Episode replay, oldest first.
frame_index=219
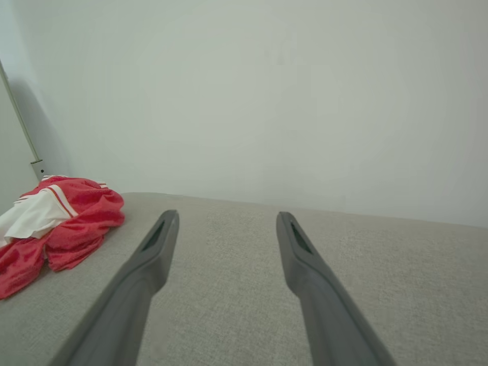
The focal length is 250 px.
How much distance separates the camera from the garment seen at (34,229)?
30.1 centimetres
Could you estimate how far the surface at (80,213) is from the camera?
34.0 centimetres
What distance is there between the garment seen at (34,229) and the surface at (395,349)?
40.4 centimetres
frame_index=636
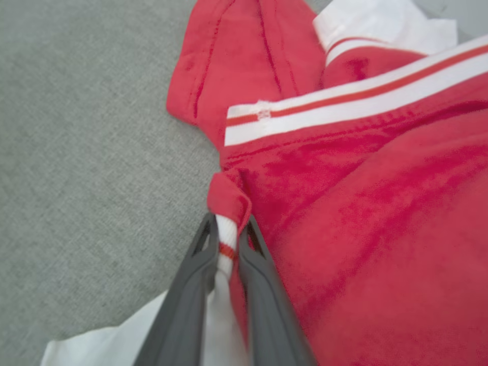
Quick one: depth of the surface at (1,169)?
11.0 centimetres
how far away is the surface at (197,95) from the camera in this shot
12.3 centimetres
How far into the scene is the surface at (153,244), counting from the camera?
10.9 centimetres
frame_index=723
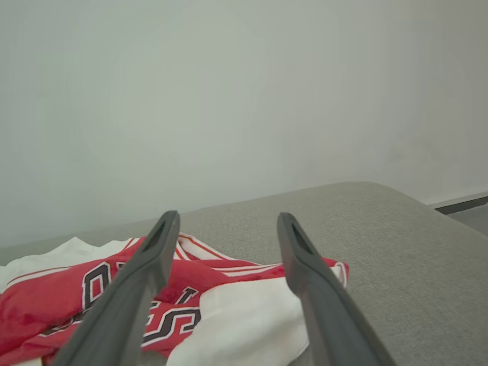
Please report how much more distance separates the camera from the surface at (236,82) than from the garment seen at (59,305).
36.5 centimetres
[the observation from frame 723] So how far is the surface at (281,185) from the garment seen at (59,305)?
56.7 centimetres
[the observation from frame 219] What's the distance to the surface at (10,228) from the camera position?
30.5 centimetres
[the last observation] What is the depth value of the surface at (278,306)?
18.0 centimetres
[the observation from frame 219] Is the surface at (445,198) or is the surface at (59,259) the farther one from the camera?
the surface at (445,198)
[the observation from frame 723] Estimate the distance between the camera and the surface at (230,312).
18.0 centimetres
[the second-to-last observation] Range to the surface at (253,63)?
13.1 centimetres
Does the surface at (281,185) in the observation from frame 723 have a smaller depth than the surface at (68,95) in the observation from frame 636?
no
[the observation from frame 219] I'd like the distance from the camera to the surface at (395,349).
18.7 centimetres
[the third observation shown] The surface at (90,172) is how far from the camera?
58.0 centimetres
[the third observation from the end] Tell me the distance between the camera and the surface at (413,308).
21.7 centimetres
